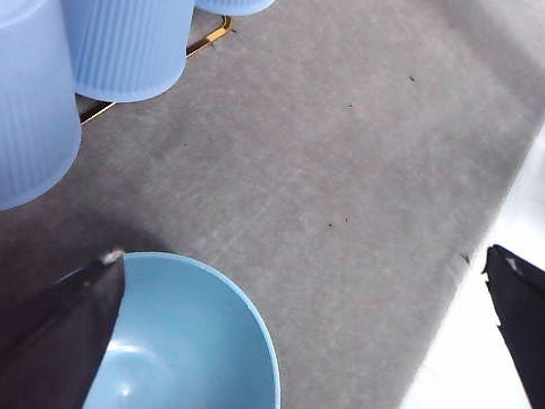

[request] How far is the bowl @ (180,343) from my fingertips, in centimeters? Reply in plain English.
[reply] My estimate: 16.8 centimetres.
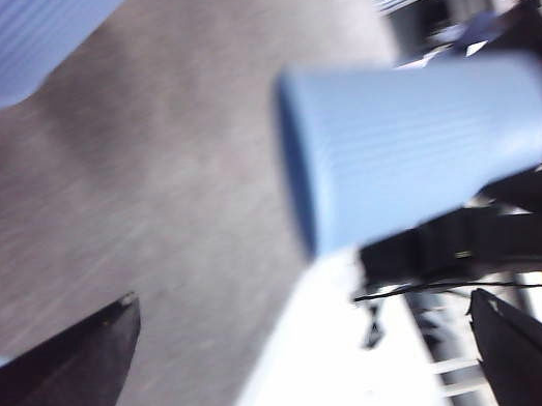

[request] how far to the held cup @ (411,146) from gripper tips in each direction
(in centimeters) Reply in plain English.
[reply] Roughly 3.0 centimetres to the right, 3.5 centimetres up and 2.9 centimetres forward.
